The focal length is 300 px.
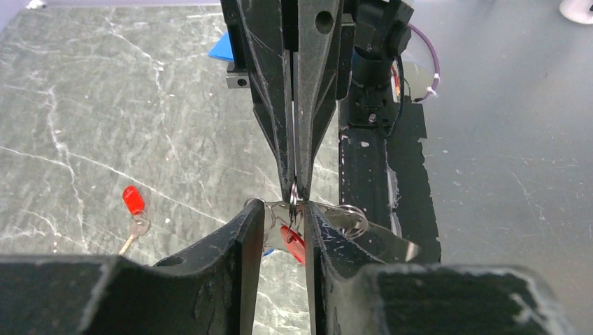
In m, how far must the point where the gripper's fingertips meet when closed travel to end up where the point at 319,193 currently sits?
0.26

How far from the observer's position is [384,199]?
0.39 m

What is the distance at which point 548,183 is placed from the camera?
0.39 m

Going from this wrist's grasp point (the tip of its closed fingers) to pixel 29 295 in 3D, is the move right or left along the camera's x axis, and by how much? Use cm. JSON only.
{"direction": "left", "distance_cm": 2.2}

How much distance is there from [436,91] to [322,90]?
0.38m

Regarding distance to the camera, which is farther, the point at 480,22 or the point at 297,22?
the point at 480,22

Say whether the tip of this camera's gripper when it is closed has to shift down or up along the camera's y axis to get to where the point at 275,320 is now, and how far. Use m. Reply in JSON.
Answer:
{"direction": "down", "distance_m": 0.148}

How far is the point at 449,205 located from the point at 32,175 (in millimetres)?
590

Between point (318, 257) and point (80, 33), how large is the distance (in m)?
0.76

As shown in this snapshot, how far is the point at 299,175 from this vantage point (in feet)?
0.47

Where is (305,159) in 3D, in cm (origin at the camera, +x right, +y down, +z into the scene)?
(0.5, -0.5, 14.2)

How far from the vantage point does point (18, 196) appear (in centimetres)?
42.6

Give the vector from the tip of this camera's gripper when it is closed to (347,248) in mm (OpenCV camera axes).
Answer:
(21, 5, -63)

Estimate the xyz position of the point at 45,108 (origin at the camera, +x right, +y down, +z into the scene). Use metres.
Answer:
(-0.429, -0.104, 0.511)

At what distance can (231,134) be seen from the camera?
0.46 m

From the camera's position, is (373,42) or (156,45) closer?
(373,42)

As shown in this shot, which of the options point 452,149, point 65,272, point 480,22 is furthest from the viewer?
point 480,22

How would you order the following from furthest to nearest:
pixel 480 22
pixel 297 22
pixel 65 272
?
pixel 480 22 > pixel 297 22 > pixel 65 272

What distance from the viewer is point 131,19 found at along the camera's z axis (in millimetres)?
628

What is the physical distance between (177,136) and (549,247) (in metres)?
0.51

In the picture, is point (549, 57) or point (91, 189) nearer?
point (91, 189)

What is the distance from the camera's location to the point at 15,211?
413mm

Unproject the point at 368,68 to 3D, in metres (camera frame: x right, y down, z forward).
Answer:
(0.106, -0.147, 0.438)

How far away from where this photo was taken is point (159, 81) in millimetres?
528

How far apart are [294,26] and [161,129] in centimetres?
39.9

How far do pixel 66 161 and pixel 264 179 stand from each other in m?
0.31

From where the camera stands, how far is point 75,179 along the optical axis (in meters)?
0.43
